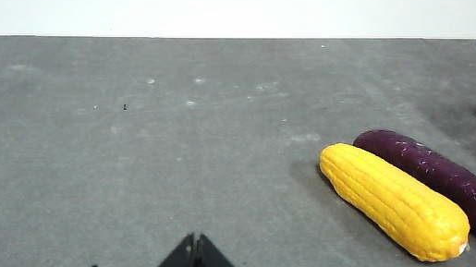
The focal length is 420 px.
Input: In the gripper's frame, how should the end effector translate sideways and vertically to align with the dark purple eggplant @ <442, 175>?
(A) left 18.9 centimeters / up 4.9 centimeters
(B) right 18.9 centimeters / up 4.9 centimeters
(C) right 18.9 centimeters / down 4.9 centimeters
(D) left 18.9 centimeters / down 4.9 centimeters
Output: C
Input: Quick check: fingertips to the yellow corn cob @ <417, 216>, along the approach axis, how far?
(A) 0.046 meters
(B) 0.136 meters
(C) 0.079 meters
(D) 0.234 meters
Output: B
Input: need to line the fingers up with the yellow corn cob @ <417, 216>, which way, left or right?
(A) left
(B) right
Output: B
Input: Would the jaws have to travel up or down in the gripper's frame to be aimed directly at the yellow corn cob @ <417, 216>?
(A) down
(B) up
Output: A
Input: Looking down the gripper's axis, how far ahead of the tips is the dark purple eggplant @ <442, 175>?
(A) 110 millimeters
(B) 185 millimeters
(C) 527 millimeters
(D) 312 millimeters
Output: B
